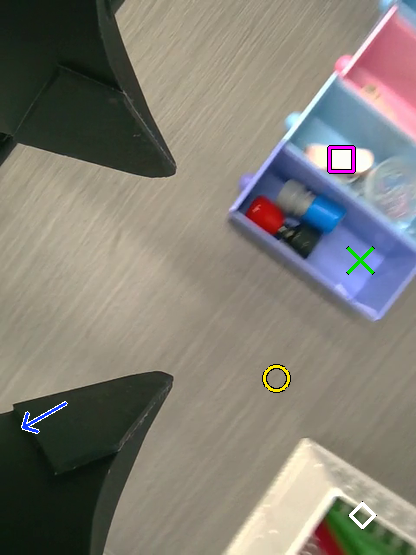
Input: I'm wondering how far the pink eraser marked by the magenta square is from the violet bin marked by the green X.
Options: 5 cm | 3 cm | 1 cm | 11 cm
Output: 11 cm
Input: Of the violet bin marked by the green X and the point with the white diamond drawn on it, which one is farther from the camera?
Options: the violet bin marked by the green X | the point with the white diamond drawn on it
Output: the violet bin marked by the green X
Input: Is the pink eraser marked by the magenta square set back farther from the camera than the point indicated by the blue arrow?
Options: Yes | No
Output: Yes
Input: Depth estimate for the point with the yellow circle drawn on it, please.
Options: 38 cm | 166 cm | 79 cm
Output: 38 cm
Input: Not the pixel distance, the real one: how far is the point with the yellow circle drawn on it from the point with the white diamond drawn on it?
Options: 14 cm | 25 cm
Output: 14 cm
